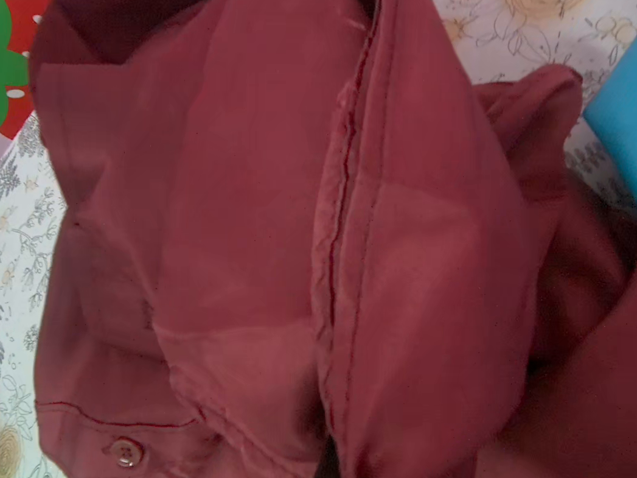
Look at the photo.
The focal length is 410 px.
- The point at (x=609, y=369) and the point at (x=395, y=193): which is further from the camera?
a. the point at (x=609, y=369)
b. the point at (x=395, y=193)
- a
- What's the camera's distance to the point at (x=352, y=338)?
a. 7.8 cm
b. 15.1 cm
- a
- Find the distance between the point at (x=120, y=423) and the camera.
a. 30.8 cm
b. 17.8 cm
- b
